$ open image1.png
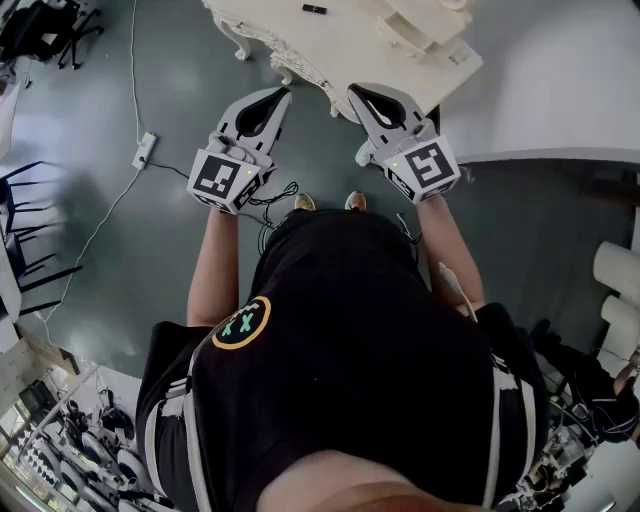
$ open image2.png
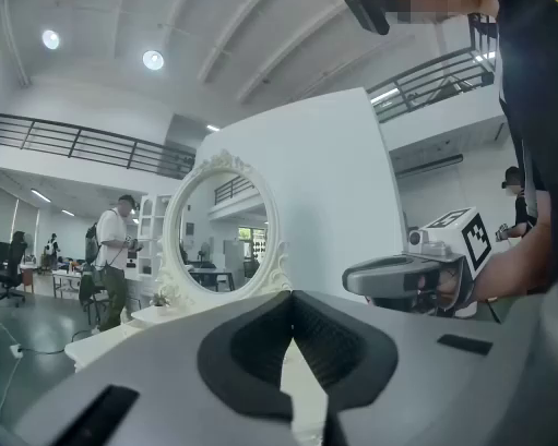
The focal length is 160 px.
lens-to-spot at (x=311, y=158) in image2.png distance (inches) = 39.5
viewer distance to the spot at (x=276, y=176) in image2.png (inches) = 48.9
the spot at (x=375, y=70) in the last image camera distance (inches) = 118.4
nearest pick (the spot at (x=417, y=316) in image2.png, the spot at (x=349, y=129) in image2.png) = spot at (x=417, y=316) in image2.png
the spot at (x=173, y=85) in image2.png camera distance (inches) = 127.9
